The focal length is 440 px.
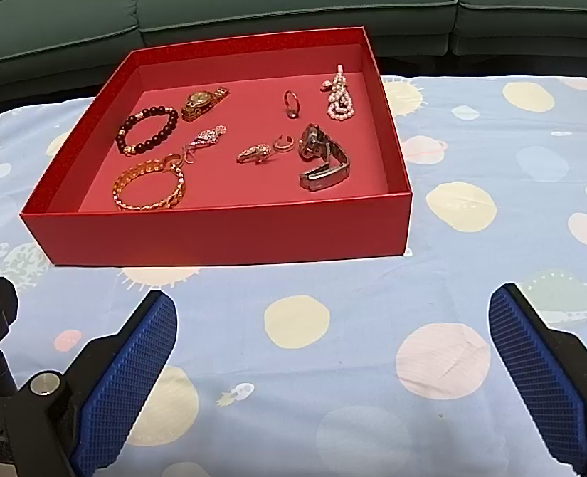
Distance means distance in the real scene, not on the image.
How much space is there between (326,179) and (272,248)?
7.6cm

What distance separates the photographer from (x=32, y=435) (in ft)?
0.198

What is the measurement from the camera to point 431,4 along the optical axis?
2.541ft

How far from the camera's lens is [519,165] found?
0.967 feet

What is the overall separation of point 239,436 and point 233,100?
304 millimetres

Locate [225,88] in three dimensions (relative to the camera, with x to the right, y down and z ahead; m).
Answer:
(-0.068, -0.144, 0.406)

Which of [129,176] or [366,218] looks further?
[129,176]

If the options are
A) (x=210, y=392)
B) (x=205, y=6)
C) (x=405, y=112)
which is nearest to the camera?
(x=210, y=392)

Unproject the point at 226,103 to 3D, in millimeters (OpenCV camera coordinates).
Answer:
(-65, -125, 397)

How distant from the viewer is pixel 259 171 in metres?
0.324

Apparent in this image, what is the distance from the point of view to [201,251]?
0.255 metres

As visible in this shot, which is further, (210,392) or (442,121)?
(442,121)

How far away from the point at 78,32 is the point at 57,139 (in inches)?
25.45

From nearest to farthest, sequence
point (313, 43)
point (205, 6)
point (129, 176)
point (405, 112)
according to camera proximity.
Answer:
point (129, 176), point (405, 112), point (313, 43), point (205, 6)

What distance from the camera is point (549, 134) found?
0.314m

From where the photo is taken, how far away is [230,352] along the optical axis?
0.743 ft

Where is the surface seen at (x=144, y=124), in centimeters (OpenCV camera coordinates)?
(-14.1, -10.3, 38.6)

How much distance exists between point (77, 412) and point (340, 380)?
0.514 feet

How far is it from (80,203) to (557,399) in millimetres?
333

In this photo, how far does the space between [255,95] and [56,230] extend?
0.759 feet

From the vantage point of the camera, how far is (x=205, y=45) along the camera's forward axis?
394mm

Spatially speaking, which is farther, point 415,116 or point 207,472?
point 415,116

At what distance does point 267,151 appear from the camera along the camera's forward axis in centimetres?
33.4
